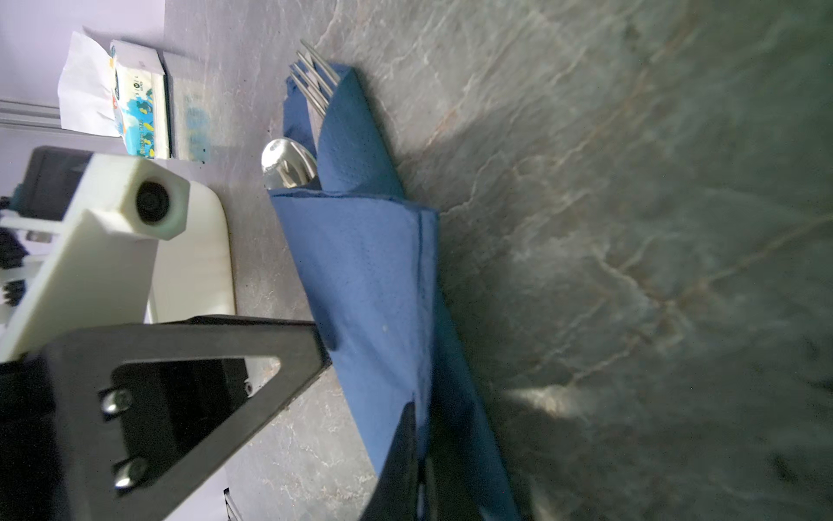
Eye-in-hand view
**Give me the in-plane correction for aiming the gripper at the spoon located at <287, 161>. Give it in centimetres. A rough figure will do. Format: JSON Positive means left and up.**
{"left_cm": 6, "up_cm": 6}

